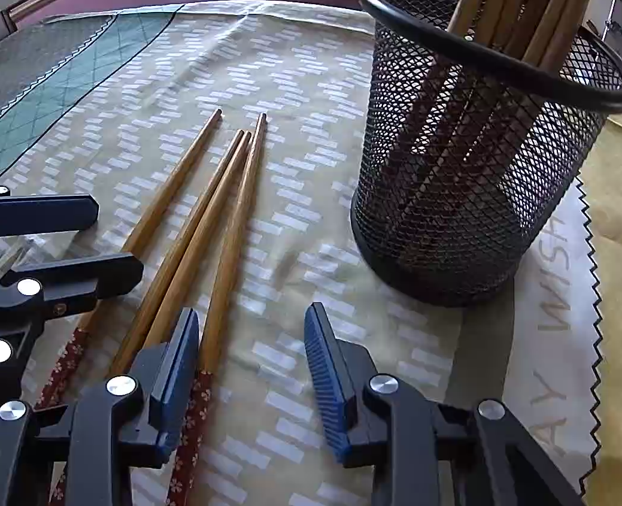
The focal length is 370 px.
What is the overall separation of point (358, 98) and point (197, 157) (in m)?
0.10

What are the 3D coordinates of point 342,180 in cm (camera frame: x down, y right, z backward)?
(-3.4, 1.5, -17.2)

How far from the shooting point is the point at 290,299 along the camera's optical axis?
136mm

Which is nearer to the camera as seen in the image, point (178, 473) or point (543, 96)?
point (543, 96)

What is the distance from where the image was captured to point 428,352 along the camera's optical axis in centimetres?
12.5

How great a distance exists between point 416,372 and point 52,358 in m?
0.14

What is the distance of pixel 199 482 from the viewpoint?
0.10 meters

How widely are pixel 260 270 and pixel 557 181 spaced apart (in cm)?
11.0

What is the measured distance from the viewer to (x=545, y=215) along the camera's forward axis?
101 mm

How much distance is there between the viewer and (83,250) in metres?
0.14

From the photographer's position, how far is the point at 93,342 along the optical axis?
0.400ft

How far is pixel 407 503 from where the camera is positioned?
0.05 meters

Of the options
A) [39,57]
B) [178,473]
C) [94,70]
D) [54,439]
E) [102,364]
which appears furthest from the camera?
[39,57]

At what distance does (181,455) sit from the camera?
9.8cm

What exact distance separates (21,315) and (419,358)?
0.423 ft

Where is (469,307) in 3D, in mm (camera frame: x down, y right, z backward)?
(22, 63, -135)

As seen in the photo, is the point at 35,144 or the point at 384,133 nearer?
the point at 384,133

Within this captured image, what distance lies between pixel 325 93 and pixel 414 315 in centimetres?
14.8

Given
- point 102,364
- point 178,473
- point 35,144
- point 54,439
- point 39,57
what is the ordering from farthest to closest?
point 39,57
point 35,144
point 102,364
point 178,473
point 54,439

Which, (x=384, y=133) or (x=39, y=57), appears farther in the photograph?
(x=39, y=57)

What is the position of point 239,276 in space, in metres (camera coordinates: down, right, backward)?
(0.009, -0.028, -0.141)

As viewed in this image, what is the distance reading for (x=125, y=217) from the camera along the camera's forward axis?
0.16 m

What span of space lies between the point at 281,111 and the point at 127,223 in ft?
0.36
